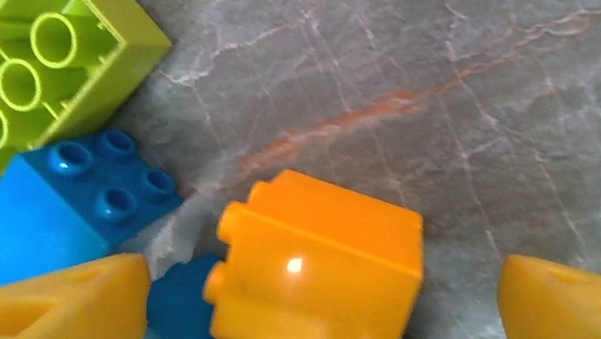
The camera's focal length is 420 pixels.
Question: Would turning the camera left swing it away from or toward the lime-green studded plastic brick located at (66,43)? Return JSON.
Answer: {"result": "toward"}

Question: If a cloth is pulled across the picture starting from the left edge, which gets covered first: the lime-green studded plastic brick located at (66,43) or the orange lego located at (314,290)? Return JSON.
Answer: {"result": "the lime-green studded plastic brick"}

